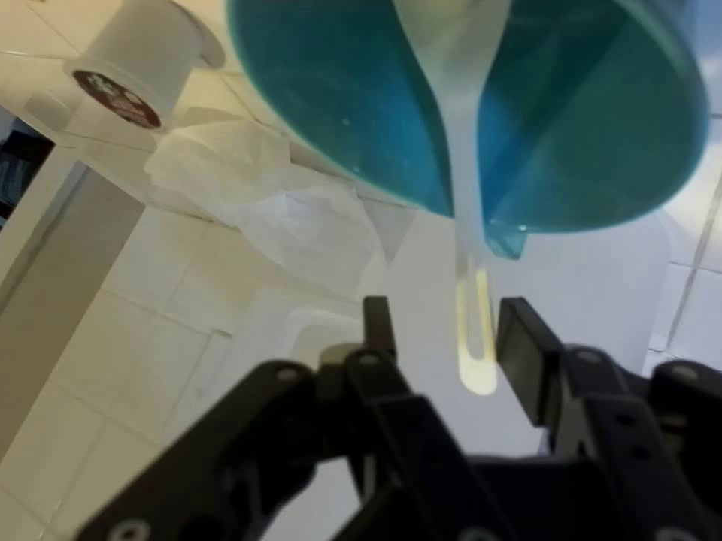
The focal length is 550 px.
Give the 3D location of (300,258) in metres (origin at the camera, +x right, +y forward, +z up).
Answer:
(-0.042, 0.381, 0.009)

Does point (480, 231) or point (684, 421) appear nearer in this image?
point (684, 421)

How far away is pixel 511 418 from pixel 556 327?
38 millimetres

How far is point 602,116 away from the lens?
0.123 meters

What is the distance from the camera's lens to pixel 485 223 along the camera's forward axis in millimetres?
156

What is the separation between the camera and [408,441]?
0.091 m

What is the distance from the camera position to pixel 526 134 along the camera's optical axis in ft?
0.473

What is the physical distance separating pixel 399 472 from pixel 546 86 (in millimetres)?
101

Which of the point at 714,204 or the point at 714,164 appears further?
the point at 714,204

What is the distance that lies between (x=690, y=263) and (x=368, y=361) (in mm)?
203

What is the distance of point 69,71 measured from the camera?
231mm

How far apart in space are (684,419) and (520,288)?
3.87 inches

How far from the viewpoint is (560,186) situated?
0.136m

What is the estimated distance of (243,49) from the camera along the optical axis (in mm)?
122

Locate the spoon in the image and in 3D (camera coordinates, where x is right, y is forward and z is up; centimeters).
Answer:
(465,158), at (2.9, 15.2, 3.1)

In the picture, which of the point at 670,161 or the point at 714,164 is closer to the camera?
the point at 670,161

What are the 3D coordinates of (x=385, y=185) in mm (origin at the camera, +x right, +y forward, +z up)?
(7, 157, 24)

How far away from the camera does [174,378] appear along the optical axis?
0.544 m
